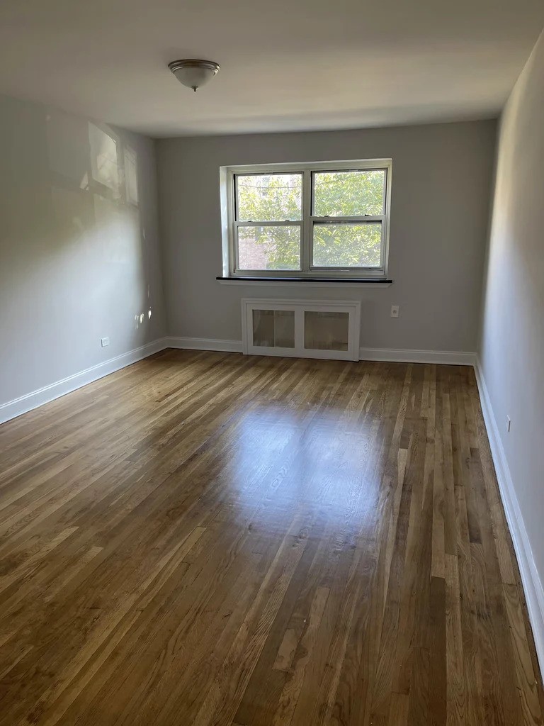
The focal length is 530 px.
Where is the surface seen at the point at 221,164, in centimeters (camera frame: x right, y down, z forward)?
(-53, -209, 558)

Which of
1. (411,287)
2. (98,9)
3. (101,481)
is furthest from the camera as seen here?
(411,287)

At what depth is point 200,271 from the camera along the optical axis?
5.92 m

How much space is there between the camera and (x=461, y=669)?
1663 mm

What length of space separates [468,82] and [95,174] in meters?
3.14

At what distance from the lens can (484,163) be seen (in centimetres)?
489

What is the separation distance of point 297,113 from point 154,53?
1.80m

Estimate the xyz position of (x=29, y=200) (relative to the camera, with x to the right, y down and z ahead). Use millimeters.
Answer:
(-1825, -1217, 3996)

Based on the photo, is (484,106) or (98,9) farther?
(484,106)

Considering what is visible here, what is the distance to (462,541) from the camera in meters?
2.35

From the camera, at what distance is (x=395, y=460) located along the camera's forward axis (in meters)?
3.18

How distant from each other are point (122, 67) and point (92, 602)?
9.35ft

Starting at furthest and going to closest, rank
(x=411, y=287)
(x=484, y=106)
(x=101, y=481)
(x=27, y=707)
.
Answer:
(x=411, y=287)
(x=484, y=106)
(x=101, y=481)
(x=27, y=707)

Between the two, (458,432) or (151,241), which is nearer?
(458,432)

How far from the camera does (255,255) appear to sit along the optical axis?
232 inches

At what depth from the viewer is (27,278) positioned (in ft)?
13.3

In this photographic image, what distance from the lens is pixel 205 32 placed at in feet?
8.31

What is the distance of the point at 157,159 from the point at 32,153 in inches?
77.0

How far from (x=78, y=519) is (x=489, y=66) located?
3.38 metres

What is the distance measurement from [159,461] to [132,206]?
3185 millimetres

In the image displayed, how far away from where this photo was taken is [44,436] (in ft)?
11.8

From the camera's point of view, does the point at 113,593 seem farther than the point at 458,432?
No

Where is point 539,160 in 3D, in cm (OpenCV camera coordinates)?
(121, -92, 240)
